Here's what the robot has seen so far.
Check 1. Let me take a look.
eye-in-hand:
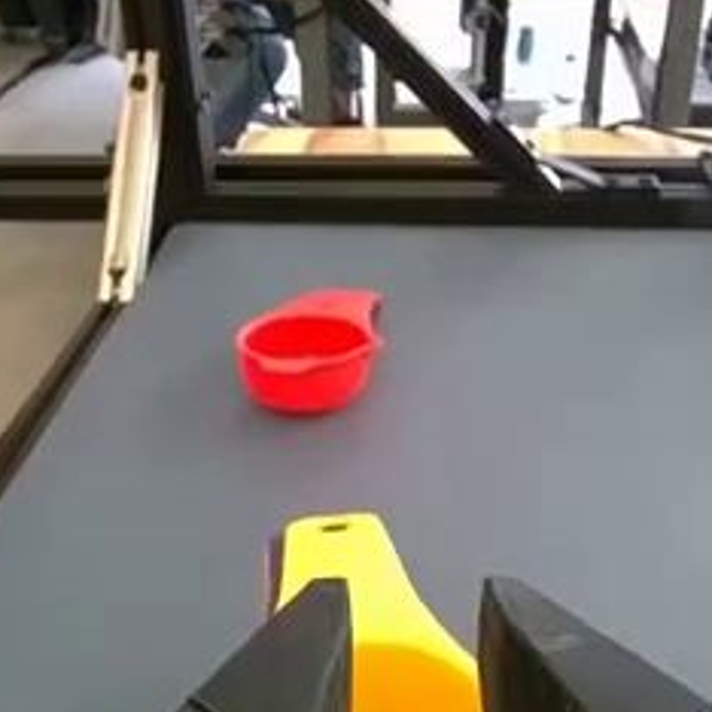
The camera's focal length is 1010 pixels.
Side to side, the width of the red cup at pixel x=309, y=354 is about 6.4 centimeters.
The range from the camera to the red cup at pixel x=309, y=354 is 47.0 centimeters.
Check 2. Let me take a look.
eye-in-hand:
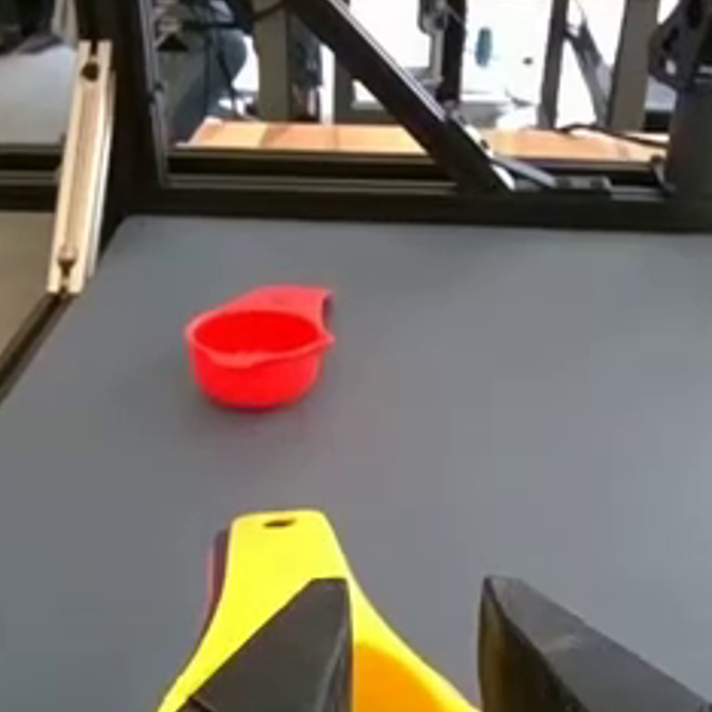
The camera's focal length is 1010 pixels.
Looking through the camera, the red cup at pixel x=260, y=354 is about 42.8 centimeters away.
